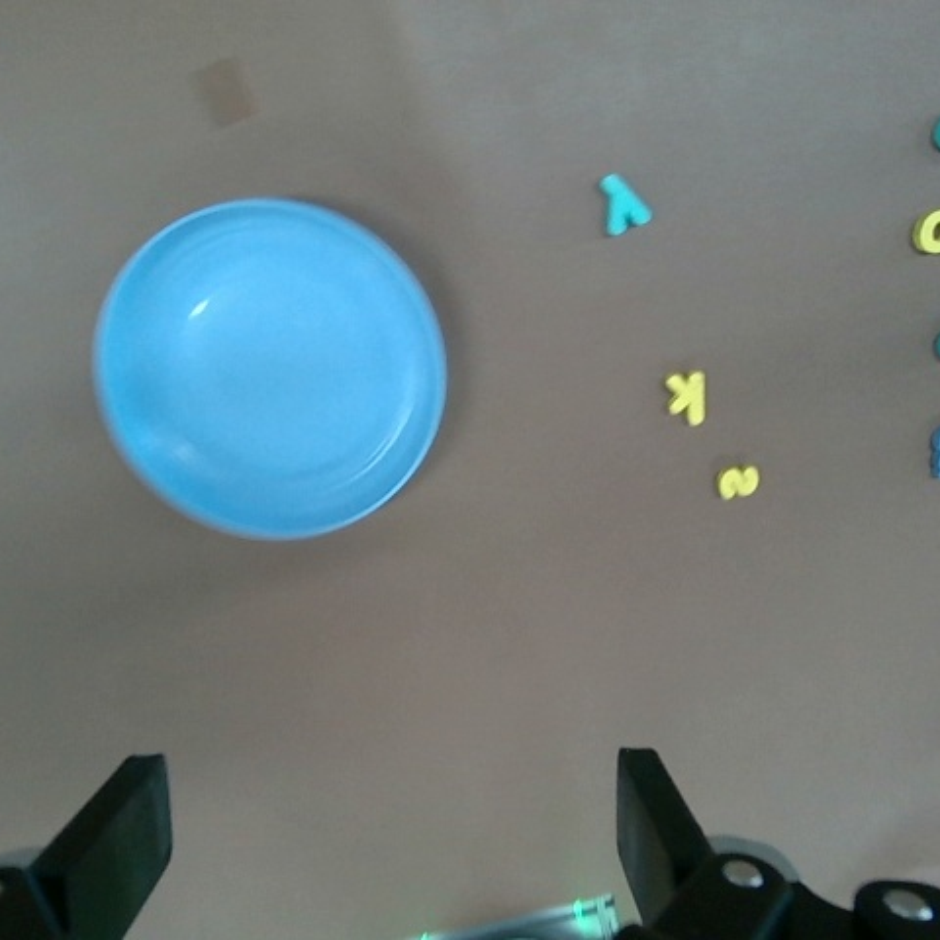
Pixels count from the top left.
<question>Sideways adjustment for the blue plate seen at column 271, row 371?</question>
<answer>9.4 centimetres left</answer>
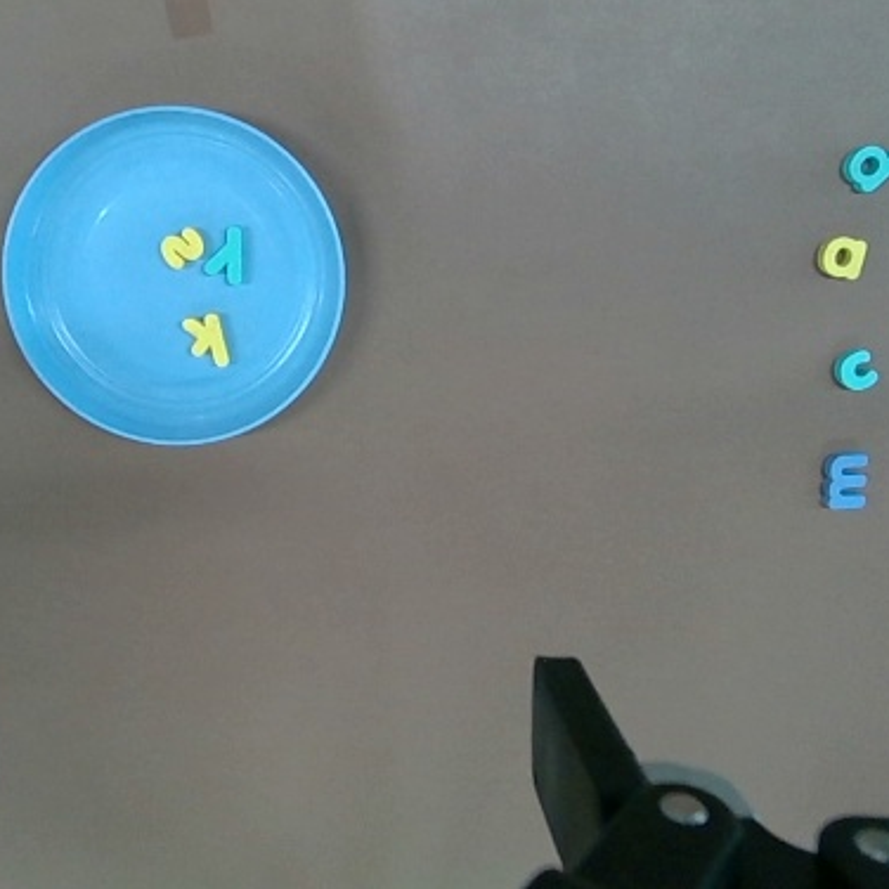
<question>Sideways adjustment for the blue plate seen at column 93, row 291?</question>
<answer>12.9 centimetres left</answer>
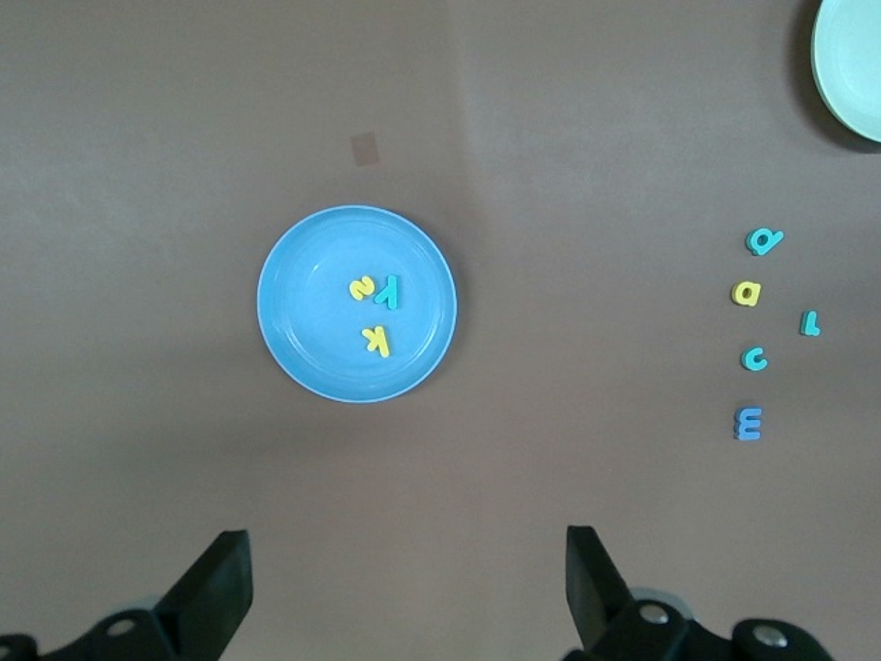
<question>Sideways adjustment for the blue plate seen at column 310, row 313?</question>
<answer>12.9 centimetres left</answer>
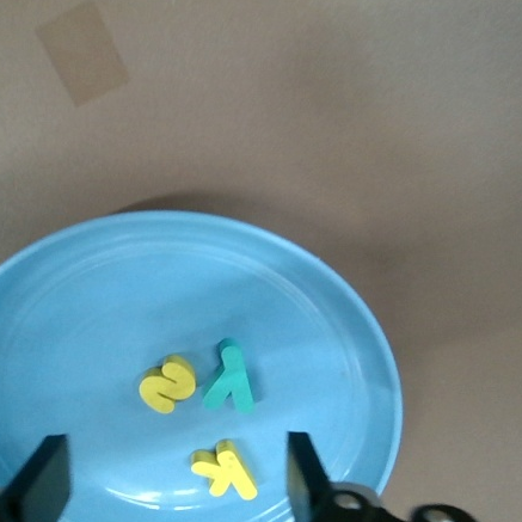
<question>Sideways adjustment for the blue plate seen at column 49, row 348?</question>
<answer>5.8 centimetres left</answer>
